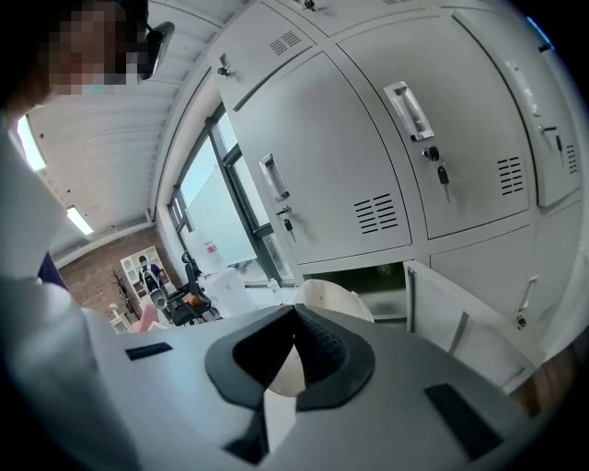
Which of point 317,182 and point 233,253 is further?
point 233,253

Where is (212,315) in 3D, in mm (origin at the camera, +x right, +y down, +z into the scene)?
(-1404, 1338, 1963)

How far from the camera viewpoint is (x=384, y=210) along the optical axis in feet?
0.704

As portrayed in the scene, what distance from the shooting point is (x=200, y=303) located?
155.3cm

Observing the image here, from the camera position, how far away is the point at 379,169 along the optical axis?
196 millimetres

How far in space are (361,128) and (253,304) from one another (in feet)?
5.161

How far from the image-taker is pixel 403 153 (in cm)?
16.7

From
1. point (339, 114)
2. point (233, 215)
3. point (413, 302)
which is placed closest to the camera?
point (339, 114)

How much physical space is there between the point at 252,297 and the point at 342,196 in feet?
5.776

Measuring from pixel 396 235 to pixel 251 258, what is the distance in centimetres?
171.0

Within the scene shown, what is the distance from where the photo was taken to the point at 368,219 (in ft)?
0.766

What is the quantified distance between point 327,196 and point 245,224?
129.0 centimetres

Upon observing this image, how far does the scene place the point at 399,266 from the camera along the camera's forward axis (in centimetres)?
44.6

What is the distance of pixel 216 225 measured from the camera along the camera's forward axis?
1.815 m

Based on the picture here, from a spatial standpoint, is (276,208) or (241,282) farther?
(241,282)

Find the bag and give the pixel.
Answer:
(335,297)

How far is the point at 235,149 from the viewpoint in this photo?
1.162 meters

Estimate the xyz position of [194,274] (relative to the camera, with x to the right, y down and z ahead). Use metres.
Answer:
(-1.368, 0.512, 1.620)
